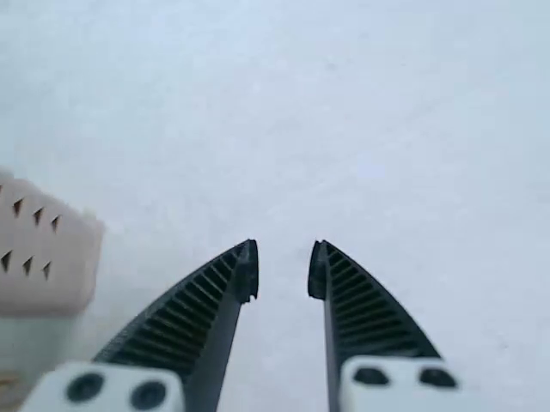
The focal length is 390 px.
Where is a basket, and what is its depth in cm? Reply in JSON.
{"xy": [42, 257], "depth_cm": 20.6}
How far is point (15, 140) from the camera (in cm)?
30.4
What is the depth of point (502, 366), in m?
0.235
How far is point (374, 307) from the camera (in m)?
0.100
